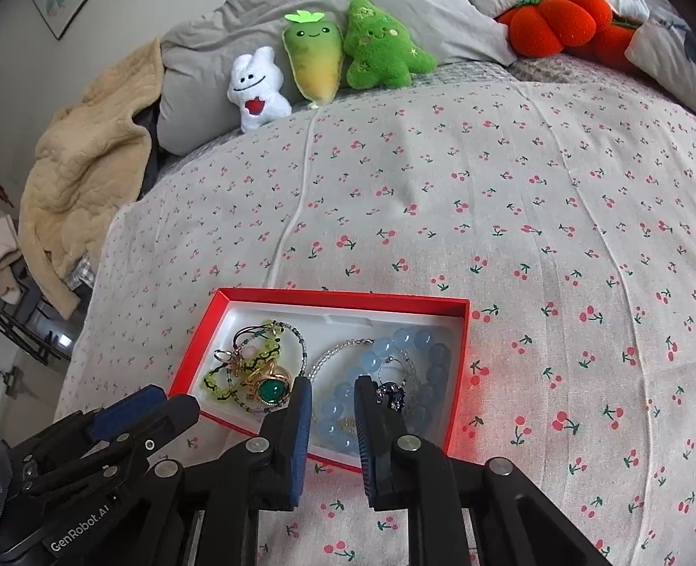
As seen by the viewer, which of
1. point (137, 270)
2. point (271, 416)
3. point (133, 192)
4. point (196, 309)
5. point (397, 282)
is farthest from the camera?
point (133, 192)

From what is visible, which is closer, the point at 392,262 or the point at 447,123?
the point at 392,262

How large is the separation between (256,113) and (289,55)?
5.39 inches

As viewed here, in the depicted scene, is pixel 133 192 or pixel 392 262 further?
pixel 133 192

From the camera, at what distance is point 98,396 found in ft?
0.915

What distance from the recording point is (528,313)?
175 millimetres

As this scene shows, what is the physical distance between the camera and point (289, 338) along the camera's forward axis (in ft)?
0.617

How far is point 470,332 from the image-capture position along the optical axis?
18.5 centimetres

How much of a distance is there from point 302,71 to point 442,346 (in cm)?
54.4

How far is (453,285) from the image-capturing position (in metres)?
0.207

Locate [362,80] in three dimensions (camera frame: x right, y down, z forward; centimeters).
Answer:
(3.0, -37.1, 46.2)

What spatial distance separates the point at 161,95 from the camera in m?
0.626

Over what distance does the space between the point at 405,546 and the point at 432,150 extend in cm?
33.6

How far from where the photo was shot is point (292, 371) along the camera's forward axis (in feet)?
0.577

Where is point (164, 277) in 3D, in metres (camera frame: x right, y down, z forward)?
(-0.249, -0.013, 0.359)

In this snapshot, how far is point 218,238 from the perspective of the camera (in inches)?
14.08

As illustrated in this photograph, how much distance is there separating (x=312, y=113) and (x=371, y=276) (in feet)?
1.039

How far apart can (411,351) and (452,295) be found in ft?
0.230

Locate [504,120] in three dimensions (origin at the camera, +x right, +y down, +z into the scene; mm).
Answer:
(178, -187, 274)

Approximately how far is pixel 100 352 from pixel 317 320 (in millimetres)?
390

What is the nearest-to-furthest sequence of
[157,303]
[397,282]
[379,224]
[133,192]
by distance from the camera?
1. [397,282]
2. [379,224]
3. [157,303]
4. [133,192]

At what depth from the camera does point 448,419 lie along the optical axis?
123mm

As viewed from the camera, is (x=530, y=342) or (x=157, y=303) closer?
(x=530, y=342)
